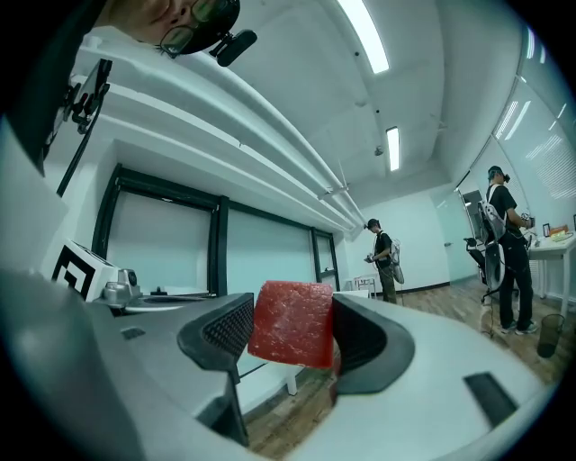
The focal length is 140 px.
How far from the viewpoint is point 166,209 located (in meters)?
0.85

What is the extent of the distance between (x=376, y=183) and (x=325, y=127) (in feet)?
8.34

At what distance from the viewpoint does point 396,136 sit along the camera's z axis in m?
1.57

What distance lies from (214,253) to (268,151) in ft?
3.04

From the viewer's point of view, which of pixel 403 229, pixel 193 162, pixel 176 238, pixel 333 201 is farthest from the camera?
pixel 403 229

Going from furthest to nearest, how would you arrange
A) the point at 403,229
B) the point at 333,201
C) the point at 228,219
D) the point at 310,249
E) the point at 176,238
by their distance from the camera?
the point at 403,229
the point at 310,249
the point at 333,201
the point at 228,219
the point at 176,238

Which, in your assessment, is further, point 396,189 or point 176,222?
point 396,189

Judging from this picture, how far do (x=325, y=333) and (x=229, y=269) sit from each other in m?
1.25

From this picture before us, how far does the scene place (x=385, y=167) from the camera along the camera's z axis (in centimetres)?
306.7

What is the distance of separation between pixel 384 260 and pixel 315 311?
100.74 inches

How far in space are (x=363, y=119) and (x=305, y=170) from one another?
1.82 meters

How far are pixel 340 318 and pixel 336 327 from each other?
0.038 ft

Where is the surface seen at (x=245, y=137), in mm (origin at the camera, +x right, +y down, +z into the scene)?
(-311, -645, 812)

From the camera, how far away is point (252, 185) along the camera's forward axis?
3.802ft

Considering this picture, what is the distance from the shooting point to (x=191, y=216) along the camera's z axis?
1002 mm

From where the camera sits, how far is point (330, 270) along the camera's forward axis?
2.72 meters

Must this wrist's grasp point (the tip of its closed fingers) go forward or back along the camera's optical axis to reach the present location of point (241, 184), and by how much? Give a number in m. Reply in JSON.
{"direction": "forward", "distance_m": 0.959}

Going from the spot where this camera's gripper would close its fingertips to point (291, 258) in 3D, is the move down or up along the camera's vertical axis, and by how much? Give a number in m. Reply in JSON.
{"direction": "down", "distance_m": 0.352}

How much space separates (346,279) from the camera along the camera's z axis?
2.48 metres

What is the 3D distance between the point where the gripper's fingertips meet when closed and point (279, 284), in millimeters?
10

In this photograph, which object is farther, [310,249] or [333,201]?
[310,249]

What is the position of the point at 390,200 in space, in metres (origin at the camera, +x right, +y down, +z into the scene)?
(2.766, -0.829, 3.228)

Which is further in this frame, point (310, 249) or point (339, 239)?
point (339, 239)

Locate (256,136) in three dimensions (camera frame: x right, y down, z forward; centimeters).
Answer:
(-23.2, -65.8, 83.0)

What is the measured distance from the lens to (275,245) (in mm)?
1727

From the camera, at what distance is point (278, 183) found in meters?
1.43

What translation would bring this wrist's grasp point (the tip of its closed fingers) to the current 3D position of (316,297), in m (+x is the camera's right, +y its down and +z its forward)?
(0.029, 0.003, -0.001)
